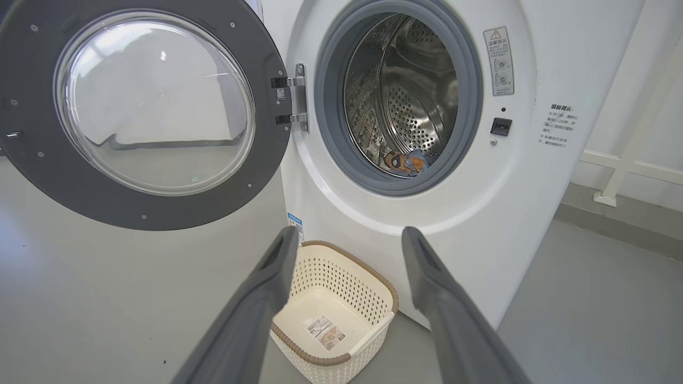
What's the depth to point <176, 52>? Measure in meters. Roughly is fine.

0.37 m

What depth would a depth sensor at the camera report for point <473, 101>? Measure in meters. Roughly is fine.

0.34 m

Check whether the distance from the camera to point <512, 327> exceeds 0.3 m. Return a boolean.

true

Camera-to-point <58, 78> range? Measure in meters. Roughly is fine.

0.32 m

distance from camera to point <458, 226>? Measure in meters. Roughly is fine.

0.39 m

Estimate the true distance between point <512, 327> and point <473, 101>. Measure in meters. Roughly is fine.

0.49 m

Point <48, 286> — depth? Measure in meters. Roughly is fine.

0.64 m

